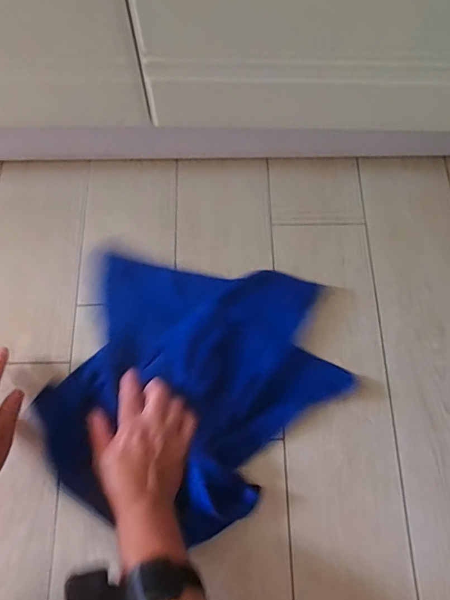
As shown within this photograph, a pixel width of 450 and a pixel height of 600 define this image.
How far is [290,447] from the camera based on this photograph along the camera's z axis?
47.5 centimetres

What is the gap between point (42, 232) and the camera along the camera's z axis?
1.822ft

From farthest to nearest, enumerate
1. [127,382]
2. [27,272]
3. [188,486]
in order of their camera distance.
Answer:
[27,272] → [127,382] → [188,486]

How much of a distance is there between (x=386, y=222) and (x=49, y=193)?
0.439 metres

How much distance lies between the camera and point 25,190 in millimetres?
575

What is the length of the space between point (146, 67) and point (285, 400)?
0.370m

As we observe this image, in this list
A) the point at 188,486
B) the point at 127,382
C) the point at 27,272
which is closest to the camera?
the point at 188,486

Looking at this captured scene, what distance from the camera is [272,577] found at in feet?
1.433

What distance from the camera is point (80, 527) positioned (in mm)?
447

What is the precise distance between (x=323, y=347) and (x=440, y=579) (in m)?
0.254

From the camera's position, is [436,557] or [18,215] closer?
[436,557]

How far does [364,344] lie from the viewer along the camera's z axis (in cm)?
51.3

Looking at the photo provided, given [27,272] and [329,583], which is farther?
[27,272]

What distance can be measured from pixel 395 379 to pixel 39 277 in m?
0.434

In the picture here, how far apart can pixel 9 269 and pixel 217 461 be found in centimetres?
33.8

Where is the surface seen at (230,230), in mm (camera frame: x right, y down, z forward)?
(8, -89, 564)

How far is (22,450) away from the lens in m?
0.462

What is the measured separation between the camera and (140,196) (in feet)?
1.881

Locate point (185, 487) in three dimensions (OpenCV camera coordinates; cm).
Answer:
(-3.9, 18.2, 42.6)

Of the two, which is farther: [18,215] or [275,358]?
[18,215]

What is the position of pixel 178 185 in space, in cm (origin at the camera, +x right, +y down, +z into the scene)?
(-6.1, -15.1, 58.2)

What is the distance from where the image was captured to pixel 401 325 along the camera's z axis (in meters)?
0.523

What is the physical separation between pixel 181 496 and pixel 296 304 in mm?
245
